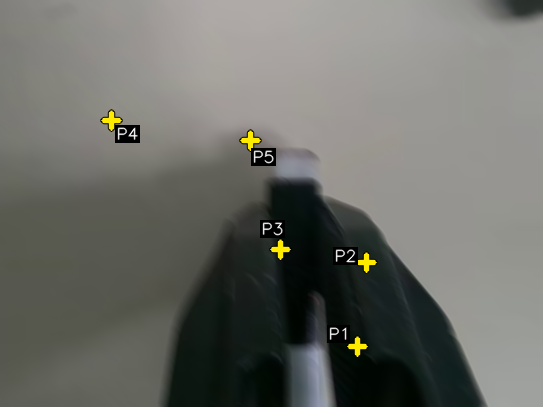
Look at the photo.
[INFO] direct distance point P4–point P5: 3.3 cm.
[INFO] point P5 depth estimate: 11.2 cm.
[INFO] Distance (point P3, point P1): 3.3 cm.
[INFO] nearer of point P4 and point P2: Point P2.
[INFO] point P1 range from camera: 6.2 cm.
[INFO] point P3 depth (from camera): 9.2 cm.
